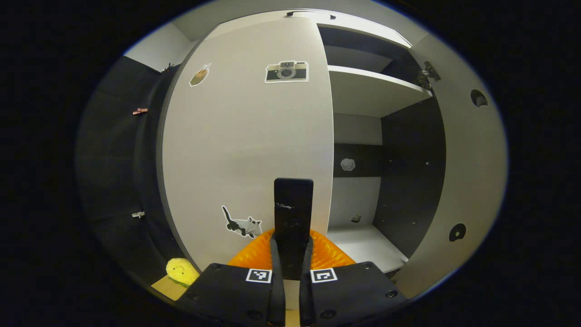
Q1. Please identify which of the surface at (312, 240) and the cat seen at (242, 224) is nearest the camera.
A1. The surface at (312, 240).

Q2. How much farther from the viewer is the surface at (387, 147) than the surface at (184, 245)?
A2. 210 millimetres.

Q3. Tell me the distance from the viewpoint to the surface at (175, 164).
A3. 162 millimetres.

